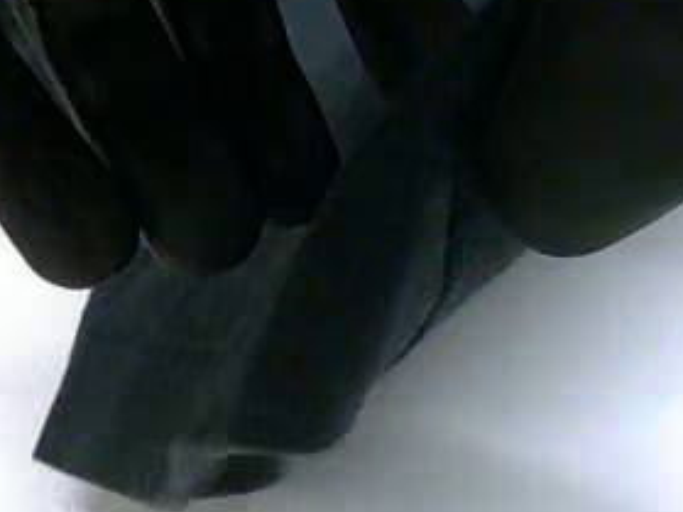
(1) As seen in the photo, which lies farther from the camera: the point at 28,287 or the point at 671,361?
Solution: the point at 28,287
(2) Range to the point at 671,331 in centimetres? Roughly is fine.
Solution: 23 cm
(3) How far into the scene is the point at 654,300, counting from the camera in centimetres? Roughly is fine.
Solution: 24 cm
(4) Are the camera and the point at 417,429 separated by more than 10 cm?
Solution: yep
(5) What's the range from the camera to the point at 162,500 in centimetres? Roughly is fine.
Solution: 25 cm
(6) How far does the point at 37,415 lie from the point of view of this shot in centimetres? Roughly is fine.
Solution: 28 cm
